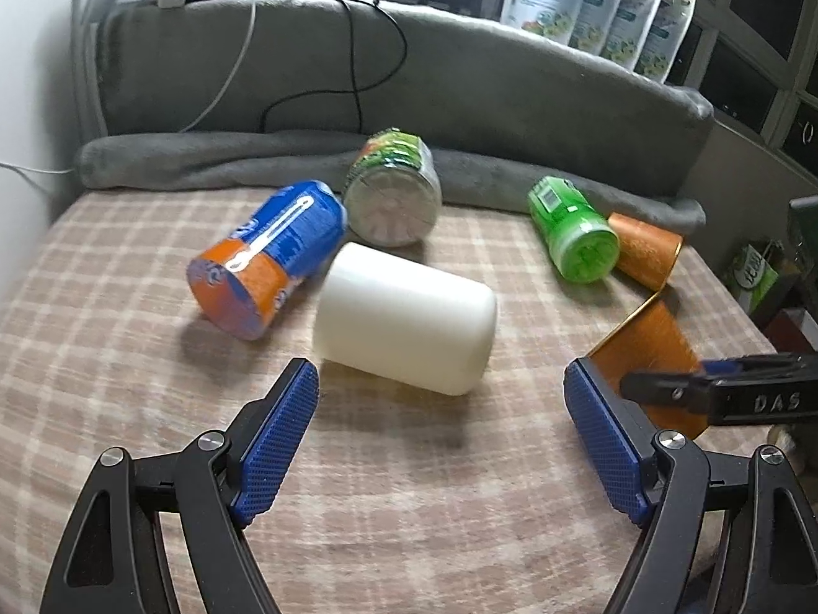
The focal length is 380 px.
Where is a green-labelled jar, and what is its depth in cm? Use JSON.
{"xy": [585, 247], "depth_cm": 32.8}
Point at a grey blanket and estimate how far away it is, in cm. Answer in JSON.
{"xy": [206, 160], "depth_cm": 33.1}
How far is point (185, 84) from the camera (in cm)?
31.5
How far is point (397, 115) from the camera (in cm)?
38.8
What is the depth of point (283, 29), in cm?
30.7
